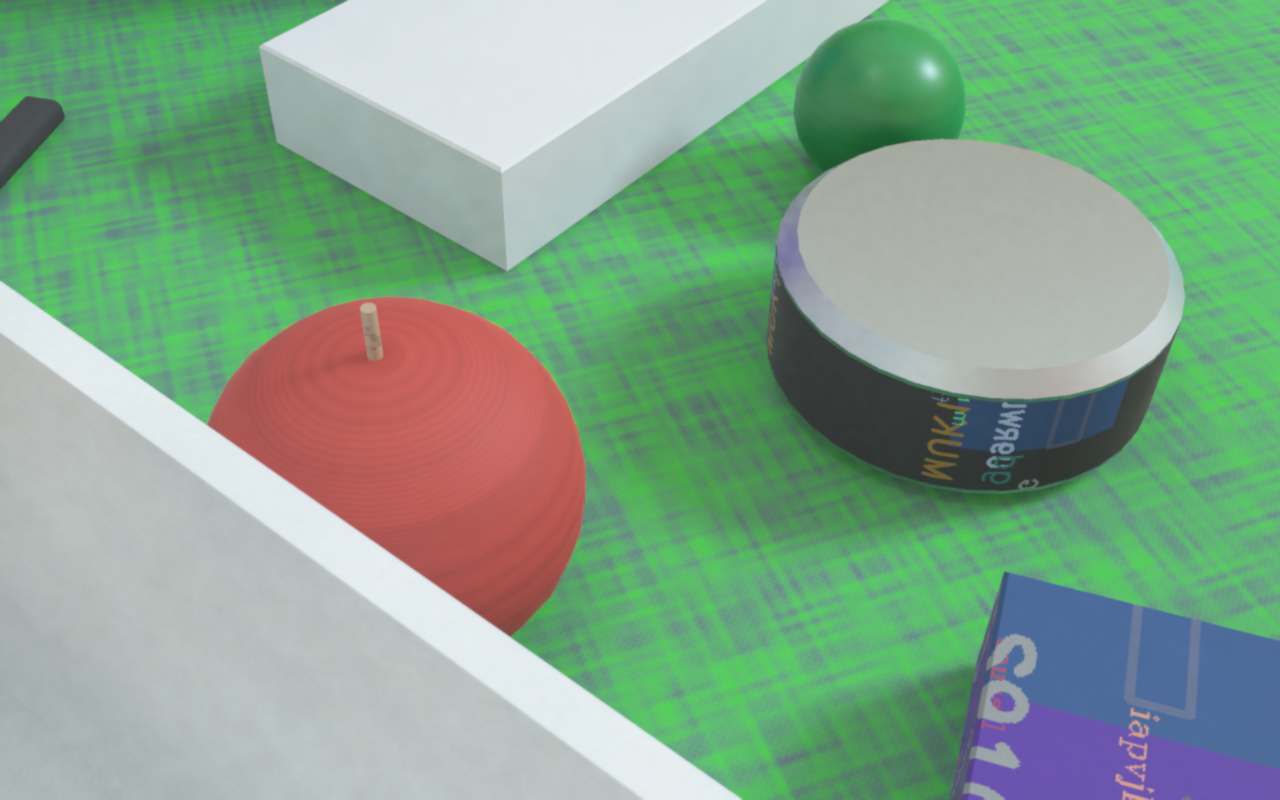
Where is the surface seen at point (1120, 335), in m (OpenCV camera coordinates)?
(0.094, -0.013, 0.283)

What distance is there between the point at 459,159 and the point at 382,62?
0.140 feet

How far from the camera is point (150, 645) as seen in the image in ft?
0.594

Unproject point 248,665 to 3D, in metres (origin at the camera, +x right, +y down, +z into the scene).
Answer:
(-0.043, 0.029, 0.160)

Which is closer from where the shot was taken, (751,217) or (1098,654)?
(1098,654)

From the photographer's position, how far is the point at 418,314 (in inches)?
9.63

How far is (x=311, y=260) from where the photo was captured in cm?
35.0

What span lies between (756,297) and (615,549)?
8.4 centimetres

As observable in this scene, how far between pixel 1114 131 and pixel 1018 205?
10.2 cm

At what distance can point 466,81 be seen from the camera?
1.157 feet

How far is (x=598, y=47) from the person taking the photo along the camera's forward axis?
36.5 centimetres

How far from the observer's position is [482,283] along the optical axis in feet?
1.132

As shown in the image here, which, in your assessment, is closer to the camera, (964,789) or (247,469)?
(247,469)

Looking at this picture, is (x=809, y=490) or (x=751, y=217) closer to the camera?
(x=809, y=490)

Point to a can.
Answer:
[970, 315]

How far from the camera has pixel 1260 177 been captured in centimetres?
38.2

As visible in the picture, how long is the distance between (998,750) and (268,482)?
13.3cm

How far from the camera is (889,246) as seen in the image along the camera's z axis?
30.1 cm
